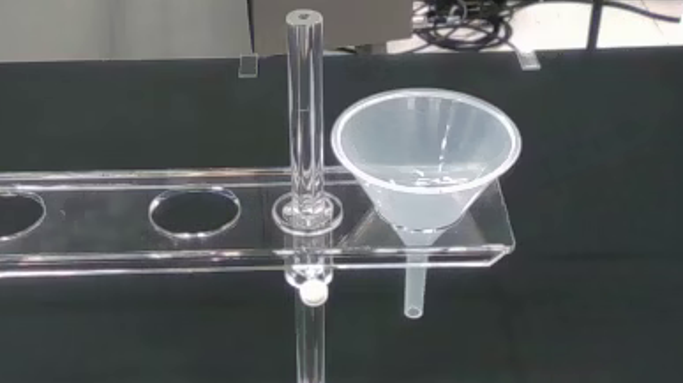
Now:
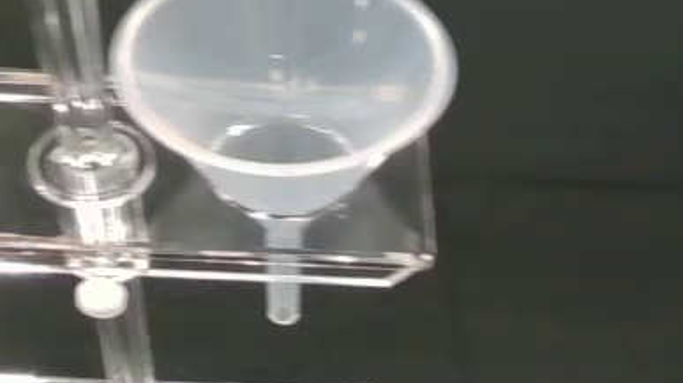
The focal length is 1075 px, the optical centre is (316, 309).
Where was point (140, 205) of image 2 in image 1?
[333, 235]
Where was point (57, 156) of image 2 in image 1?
[289, 208]
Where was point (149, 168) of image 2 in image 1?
[339, 215]
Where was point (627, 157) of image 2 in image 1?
[621, 239]
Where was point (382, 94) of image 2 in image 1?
[473, 162]
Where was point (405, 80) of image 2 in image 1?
[487, 152]
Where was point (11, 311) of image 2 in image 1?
[197, 359]
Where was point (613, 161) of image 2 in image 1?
[611, 242]
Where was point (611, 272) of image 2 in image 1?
[618, 313]
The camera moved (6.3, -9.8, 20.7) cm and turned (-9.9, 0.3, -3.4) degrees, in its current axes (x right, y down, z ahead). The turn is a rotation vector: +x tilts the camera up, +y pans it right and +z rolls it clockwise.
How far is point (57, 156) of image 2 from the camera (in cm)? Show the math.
In image 1: (289, 208)
Lens distortion: small
Corrected for the turn = (289, 208) rotated by (9.9, -0.3, 3.4) degrees = (294, 14)
Parallax in x = 294 − 57 = 237 px
Pixels from centre = 294 − 316 = -22 px
Depth = (focal length × move right − pixels from centre × move ahead) / parallax = (1075 × 6.3 − (-22) × 20.7) / 237 = (6772.5 − (-455.4)) / 237 = 7227.9 / 237 = 30.5 cm
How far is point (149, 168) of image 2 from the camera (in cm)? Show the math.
In image 1: (339, 215)
Lens distortion: small
Corrected for the turn = (339, 215) rotated by (9.9, -0.3, 3.4) degrees = (345, 25)
Parallax in x = 345 − 149 = 196 px
Pixels from centre = 345 − 316 = 29 px
Depth = (focal length × move right − pixels from centre × move ahead) / parallax = (1075 × 6.3 − 29 × 20.7) / 196 = (6772.5 − 600.3) / 196 = 6172.2 / 196 = 31.5 cm
